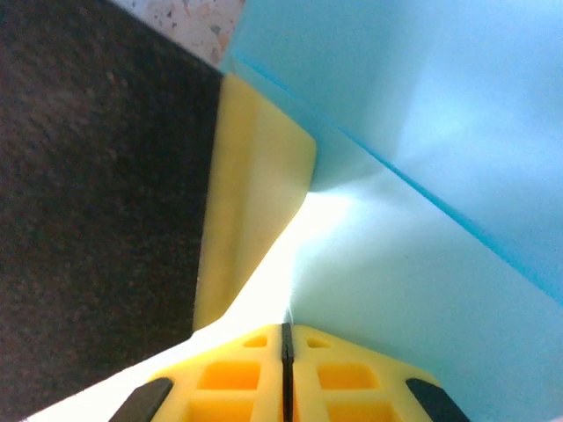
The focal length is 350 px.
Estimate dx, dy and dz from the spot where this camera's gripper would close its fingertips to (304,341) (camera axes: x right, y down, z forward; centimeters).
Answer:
(0.4, -0.6, -1.5)

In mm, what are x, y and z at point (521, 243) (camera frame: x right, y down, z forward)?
(44, 5, 63)

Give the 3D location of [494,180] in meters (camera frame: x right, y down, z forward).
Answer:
(0.038, -0.006, 0.062)

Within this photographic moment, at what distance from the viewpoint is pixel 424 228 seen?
70 millimetres

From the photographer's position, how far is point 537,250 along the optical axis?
62 millimetres

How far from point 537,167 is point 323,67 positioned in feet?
0.141

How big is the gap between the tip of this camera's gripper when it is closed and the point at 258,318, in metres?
0.011

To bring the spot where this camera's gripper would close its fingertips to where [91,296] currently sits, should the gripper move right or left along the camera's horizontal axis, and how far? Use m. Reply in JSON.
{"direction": "left", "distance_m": 0.023}

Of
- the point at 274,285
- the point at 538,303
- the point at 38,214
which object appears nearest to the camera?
the point at 38,214

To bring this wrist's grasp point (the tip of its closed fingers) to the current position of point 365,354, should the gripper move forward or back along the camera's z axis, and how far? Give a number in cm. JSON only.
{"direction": "back", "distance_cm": 2.3}

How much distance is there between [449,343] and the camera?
0.244 ft

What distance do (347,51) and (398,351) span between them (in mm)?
67

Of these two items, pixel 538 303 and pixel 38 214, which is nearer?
pixel 38 214

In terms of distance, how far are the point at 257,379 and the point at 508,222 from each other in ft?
0.186

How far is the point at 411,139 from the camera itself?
66 millimetres

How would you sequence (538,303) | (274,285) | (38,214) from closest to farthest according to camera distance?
1. (38,214)
2. (538,303)
3. (274,285)

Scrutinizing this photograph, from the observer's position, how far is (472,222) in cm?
6.5

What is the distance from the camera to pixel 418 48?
61 millimetres

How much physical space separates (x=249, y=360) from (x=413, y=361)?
39 mm

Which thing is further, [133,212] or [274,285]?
[274,285]

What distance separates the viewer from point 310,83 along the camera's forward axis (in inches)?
2.82

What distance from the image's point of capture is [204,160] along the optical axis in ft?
0.122

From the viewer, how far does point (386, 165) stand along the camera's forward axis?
0.228 ft

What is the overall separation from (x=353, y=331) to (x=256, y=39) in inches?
2.80

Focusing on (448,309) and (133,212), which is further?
(448,309)

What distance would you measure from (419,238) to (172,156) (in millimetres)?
54

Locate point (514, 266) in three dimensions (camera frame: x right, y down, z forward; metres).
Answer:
(0.044, 0.010, 0.064)
